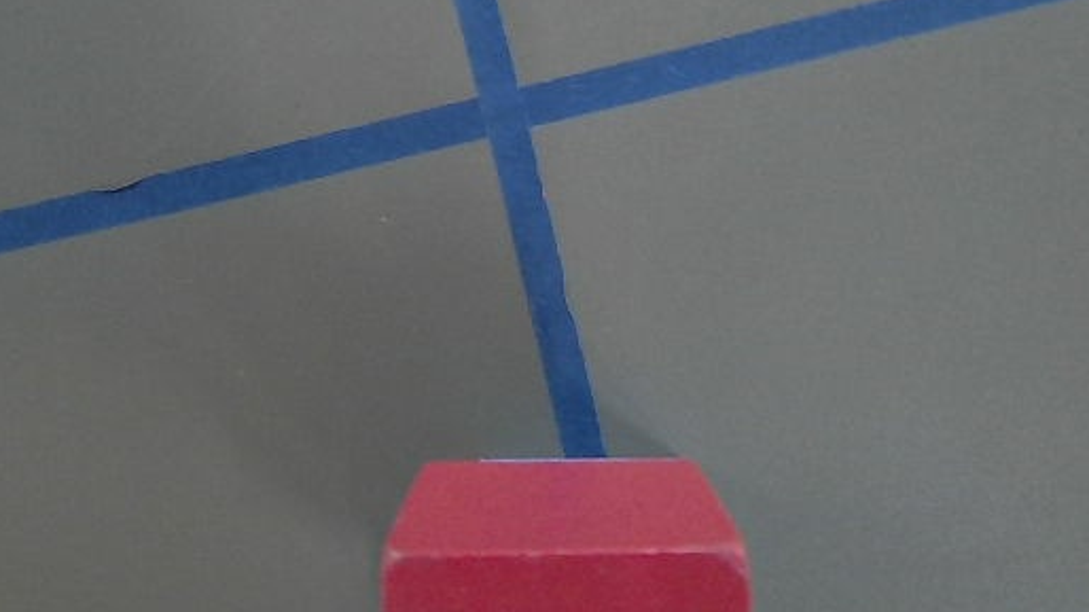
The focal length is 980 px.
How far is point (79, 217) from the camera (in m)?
0.239
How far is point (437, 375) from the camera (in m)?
0.235
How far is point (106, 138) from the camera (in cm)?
23.9
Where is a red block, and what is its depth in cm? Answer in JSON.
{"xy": [570, 562], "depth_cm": 14.6}
